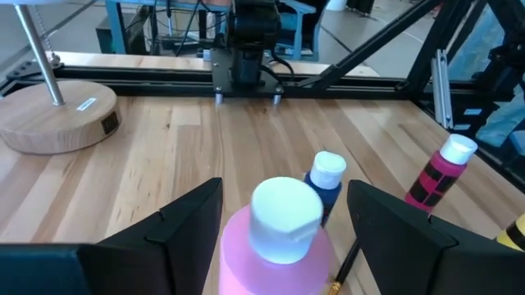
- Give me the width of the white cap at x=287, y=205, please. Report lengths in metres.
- about 0.025 m
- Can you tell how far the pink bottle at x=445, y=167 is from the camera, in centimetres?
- about 28.2 cm
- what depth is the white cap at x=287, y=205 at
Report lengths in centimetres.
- about 9.9 cm
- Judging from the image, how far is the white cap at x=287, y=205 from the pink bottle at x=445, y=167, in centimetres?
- about 26.0 cm
